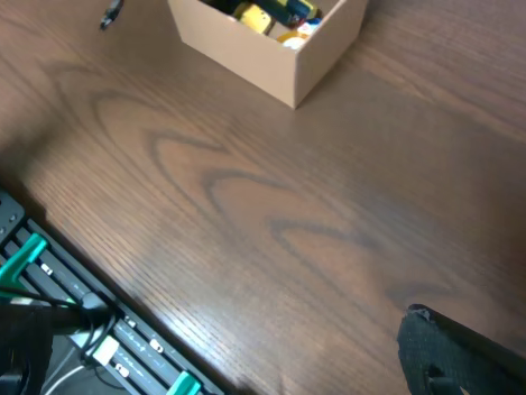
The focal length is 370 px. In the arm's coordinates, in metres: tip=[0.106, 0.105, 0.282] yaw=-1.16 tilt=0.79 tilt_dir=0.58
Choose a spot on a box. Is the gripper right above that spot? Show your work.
Box: pixel (282, 69)
Going straight down, the gripper lands at: (270, 333)
Gap right in the picture ≈ 0.027 m
Gap up in the picture ≈ 0.270 m
Picture right, in the arm's axes = (cos(yaw), sin(yaw)) = (cos(-1.16), sin(-1.16)) = (0.399, -0.917)
Picture up, in the arm's axes = (-sin(yaw), cos(yaw)) = (0.917, 0.399)
Move = gap right · picture right + gap up · picture up = 0.027 · (0.399, -0.917) + 0.270 · (0.917, 0.399) = (0.258, 0.083) m
Goal = tip + move = (0.106, 0.105) + (0.258, 0.083) = (0.364, 0.188) m
Distance to move = √(0.258² + 0.083²) = 0.271 m
Lined up (within 0.02 m)? 0.271 ≥ 0.02, so no
